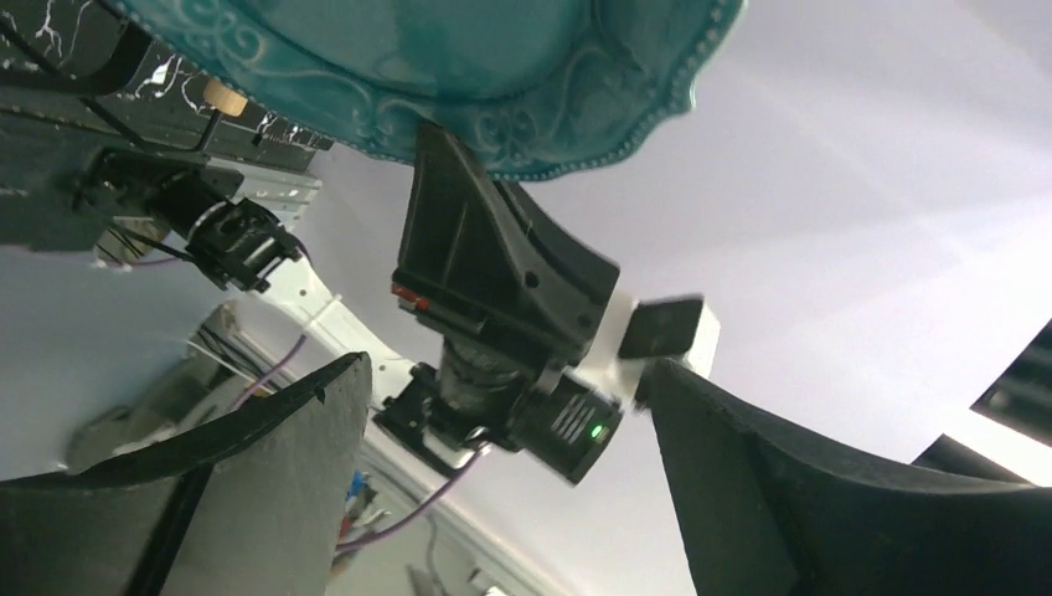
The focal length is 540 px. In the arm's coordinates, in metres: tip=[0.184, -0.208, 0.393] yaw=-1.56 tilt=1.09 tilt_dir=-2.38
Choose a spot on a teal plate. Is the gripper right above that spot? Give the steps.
Teal plate: at (550, 77)
Going straight down, the gripper lands: above the picture
Offset right in the picture ≈ 0.082 m
Offset up in the picture ≈ -0.029 m
Picture right, in the arm's axes = (cos(yaw), sin(yaw)) = (cos(-1.56), sin(-1.56)) = (0.011, -1.000)
Picture up, in the arm's axes = (-sin(yaw), cos(yaw)) = (1.000, 0.011)
Move = offset right × picture right + offset up × picture up = 0.082 × (0.011, -1.000) + (-0.029) × (1.000, 0.011) = (-0.028, -0.082) m
New position = tip + move = (0.184, -0.208) + (-0.028, -0.082) = (0.156, -0.290) m
Distance to move = √((-0.028)² + (-0.082)²) = 0.087 m
Lined up (within 0.02 m)? 0.087 ≥ 0.02, so no
